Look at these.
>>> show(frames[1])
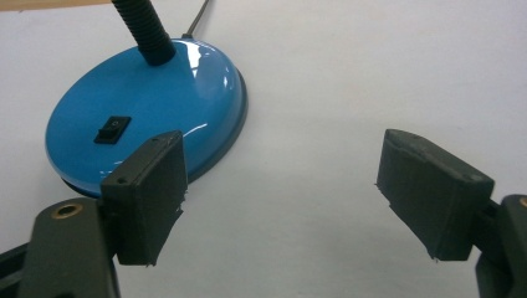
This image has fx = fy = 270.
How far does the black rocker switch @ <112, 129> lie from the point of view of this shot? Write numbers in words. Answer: sixteen centimetres
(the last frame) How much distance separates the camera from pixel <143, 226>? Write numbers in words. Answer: seven centimetres
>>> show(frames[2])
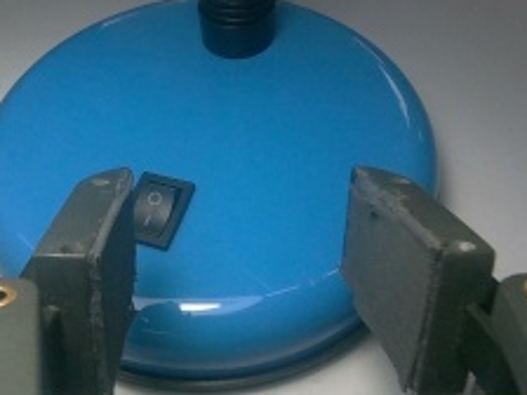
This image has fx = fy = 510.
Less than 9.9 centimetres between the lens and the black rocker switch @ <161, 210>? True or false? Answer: false
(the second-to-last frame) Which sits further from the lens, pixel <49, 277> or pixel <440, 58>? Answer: pixel <440, 58>
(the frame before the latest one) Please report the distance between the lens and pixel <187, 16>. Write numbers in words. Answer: twenty-nine centimetres
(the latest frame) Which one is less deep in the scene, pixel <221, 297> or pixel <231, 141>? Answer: pixel <221, 297>
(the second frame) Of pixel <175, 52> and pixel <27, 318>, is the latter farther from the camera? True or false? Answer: false
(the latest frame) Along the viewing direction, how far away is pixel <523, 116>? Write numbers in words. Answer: nineteen centimetres
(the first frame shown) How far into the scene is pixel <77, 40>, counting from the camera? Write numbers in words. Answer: thirty centimetres
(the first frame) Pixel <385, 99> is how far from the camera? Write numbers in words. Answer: eighteen centimetres
